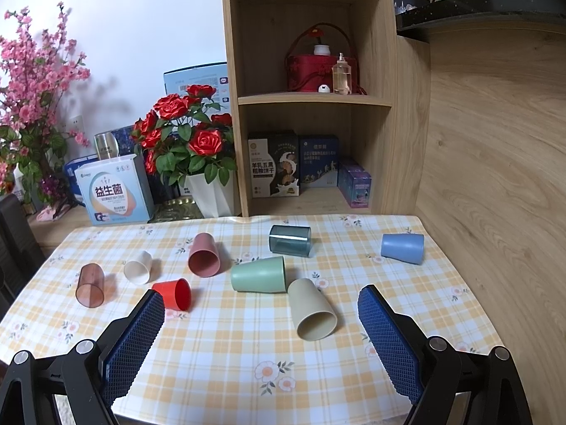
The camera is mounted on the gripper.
**Question:** Answer true or false: the white vase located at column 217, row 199 is to the left of the beige cup located at column 308, row 299.
**Answer:** True.

**Question:** If the gripper were directly over the white vase but should be over the translucent brown tumbler, which way should it shift to correct the error, right or left?
**Answer:** Left.

**Question:** With the camera turned upside down around its lens axis, which side of the red cup located at column 175, row 292 would the translucent brown tumbler be on, left or right?
**Answer:** Right.

**Question:** If you widened the canvas to add room next to the red cup located at column 175, row 292 on the side away from the beige cup located at column 308, row 299, which edge would you extend, left or right?
**Answer:** Left.

**Question:** Suppose we store range-from-camera for the translucent brown tumbler and the white vase. Which gets the minimum of the two ranges, the translucent brown tumbler or the white vase?
**Answer:** The translucent brown tumbler.

